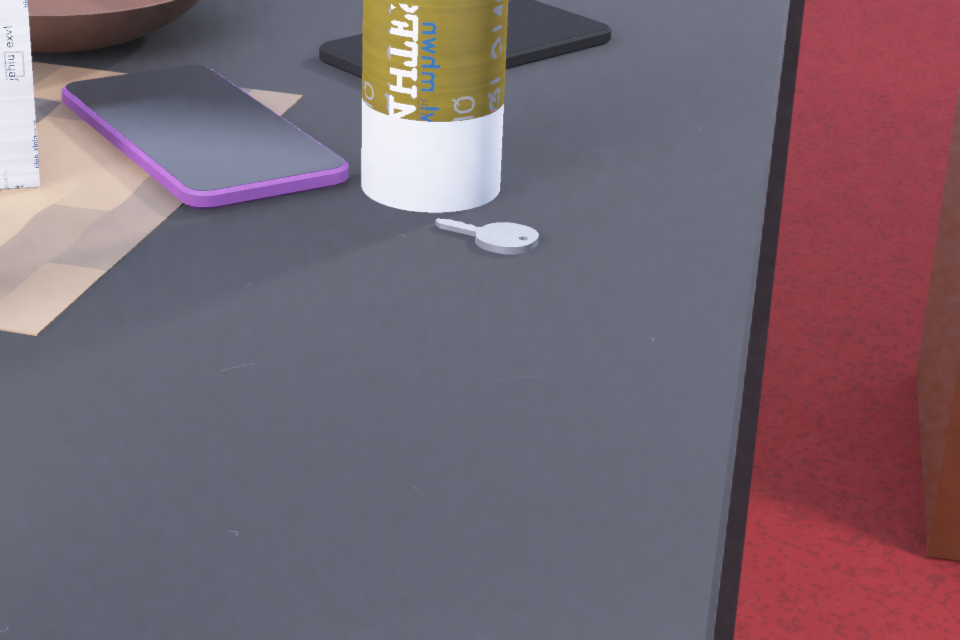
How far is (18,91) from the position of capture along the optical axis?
0.79 meters

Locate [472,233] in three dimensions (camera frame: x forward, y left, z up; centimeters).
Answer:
(77.8, 0.3, 3.5)

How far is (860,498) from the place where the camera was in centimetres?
225.0

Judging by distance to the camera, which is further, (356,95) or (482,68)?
(356,95)

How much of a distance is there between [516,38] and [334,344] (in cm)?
35.6

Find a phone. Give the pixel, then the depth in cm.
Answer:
(204, 136), 84.8 cm

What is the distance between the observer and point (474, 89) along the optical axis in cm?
78.4

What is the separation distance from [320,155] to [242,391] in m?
0.20

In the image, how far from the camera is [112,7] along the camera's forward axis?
40.74 inches

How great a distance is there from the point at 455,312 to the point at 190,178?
153 mm

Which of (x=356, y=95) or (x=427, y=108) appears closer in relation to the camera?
(x=427, y=108)

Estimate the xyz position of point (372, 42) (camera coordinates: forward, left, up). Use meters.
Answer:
(0.784, 0.044, 0.114)

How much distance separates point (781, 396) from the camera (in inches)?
97.51

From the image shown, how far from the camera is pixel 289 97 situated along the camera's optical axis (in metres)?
0.92

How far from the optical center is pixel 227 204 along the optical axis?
0.80 metres

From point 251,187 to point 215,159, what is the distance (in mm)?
33

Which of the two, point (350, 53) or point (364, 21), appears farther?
point (350, 53)

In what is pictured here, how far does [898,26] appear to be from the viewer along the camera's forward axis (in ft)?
13.16
